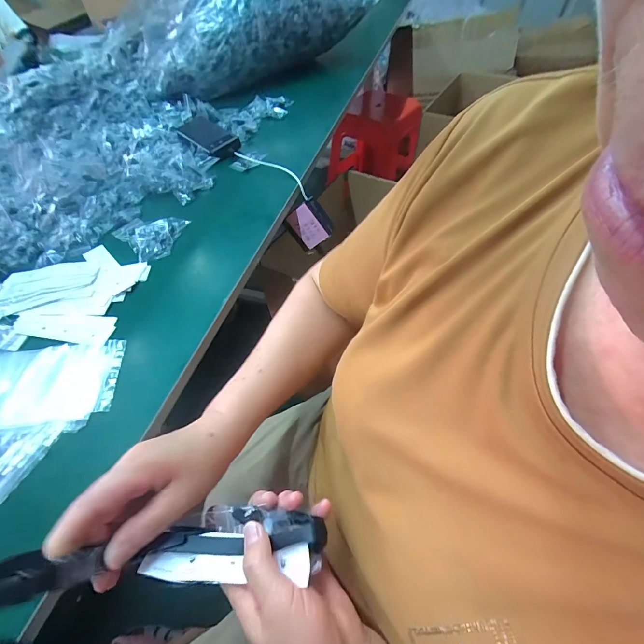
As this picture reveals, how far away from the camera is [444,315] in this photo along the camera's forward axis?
0.203m

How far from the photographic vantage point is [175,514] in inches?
10.72

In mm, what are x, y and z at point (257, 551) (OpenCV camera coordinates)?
(-49, 176, 257)

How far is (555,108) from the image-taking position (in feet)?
0.576

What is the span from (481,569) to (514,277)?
6.02 inches

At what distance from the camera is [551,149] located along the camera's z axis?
176 millimetres

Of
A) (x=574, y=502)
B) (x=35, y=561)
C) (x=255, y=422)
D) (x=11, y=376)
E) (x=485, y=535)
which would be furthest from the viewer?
(x=11, y=376)

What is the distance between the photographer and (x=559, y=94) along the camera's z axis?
175 millimetres

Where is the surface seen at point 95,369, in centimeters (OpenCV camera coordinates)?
(-27.9, 5.8, 41.3)

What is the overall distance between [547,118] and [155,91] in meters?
0.984

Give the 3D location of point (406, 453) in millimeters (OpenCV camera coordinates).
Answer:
(56, 87, 223)

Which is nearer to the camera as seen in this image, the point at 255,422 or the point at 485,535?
the point at 485,535

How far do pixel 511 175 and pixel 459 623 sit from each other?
0.246m

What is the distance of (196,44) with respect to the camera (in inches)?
33.06

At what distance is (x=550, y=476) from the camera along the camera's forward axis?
0.498ft

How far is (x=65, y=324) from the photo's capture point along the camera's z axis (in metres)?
0.460

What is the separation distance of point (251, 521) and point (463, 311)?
23.5cm

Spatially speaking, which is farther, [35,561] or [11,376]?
[11,376]

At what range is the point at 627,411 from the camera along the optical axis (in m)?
0.131

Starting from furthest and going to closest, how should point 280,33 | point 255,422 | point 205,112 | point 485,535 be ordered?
point 280,33, point 205,112, point 255,422, point 485,535

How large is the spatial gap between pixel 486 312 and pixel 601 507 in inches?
3.73

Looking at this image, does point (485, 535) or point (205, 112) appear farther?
point (205, 112)

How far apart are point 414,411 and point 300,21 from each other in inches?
44.30
